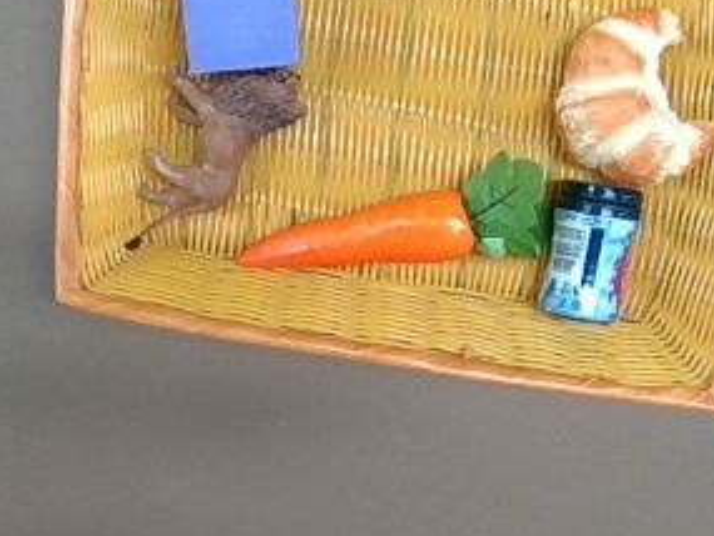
In this image, the depth of the spot at pixel <274, 462> is roughly 61cm.
In this image, the depth of the spot at pixel <11, 226> is roughly 60cm.
In this image, the depth of the spot at pixel <209, 452> is roughly 61cm.
In this image, the depth of the spot at pixel <577, 36> is roughly 57cm.
In this image, the depth of the spot at pixel <16, 386> is roughly 61cm.
In this image, the depth of the spot at pixel <459, 474> is roughly 61cm.
